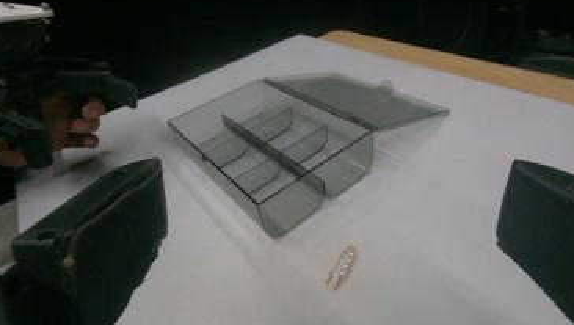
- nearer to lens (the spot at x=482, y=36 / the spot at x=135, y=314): spot at x=135, y=314
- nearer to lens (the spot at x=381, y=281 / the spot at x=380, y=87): spot at x=381, y=281
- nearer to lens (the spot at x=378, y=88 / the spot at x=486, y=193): spot at x=486, y=193
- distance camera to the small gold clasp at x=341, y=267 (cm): 24.3
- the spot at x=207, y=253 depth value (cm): 27.5
